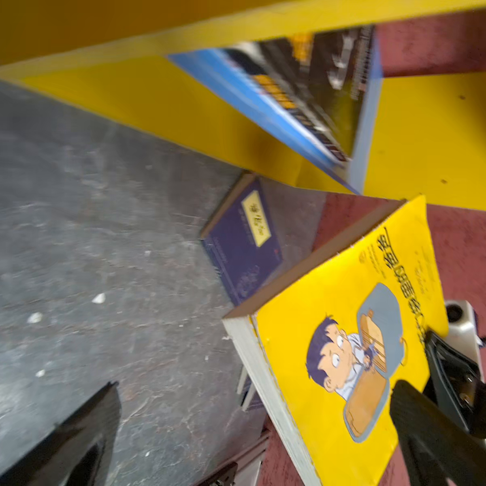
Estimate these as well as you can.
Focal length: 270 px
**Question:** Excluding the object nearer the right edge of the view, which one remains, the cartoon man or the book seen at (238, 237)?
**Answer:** The book.

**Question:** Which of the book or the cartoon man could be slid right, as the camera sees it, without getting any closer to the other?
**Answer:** The cartoon man.

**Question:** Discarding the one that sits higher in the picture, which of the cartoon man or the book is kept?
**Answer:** The cartoon man.

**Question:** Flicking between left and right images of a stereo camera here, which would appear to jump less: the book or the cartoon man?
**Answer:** The book.

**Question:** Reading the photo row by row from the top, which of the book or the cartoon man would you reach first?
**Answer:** The book.

